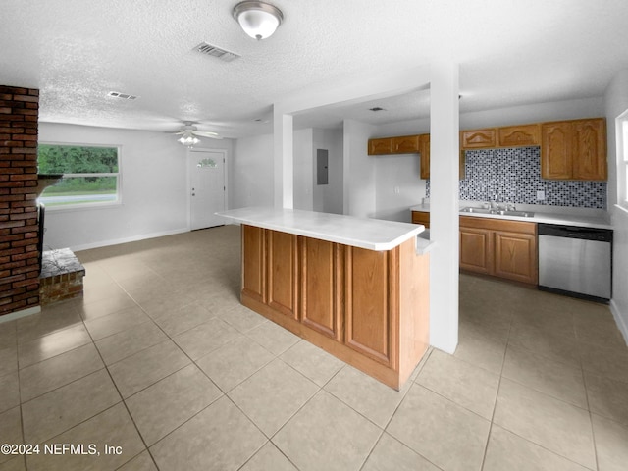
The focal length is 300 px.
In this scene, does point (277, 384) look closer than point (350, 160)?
Yes

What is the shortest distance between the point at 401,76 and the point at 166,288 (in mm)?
3442

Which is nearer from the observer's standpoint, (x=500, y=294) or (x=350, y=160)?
(x=500, y=294)

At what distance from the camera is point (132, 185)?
615 cm

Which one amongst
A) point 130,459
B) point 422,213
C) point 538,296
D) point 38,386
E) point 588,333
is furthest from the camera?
point 422,213

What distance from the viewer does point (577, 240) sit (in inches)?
128

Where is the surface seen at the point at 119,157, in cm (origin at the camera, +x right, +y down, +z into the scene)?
(-379, -152, 589)

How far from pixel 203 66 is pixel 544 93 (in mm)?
3569

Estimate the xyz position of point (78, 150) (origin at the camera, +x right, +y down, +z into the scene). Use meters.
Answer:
(-4.25, -1.53, 5.45)

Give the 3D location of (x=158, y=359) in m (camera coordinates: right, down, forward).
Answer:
(-1.18, 0.94, 2.30)

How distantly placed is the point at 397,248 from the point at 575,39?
1.85m

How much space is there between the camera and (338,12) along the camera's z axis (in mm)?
1665

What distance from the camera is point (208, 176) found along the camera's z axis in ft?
24.7

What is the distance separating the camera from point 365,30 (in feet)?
6.14

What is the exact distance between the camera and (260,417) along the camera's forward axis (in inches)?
68.4

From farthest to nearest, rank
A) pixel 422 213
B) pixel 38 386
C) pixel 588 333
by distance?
pixel 422 213
pixel 588 333
pixel 38 386

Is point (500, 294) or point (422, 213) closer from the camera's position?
point (500, 294)

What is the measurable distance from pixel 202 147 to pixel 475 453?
24.4 ft

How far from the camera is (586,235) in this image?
10.4 ft

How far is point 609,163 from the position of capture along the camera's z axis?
3182mm

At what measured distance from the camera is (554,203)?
3.87 metres

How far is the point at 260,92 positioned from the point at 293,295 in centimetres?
221

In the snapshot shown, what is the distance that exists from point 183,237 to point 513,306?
237 inches
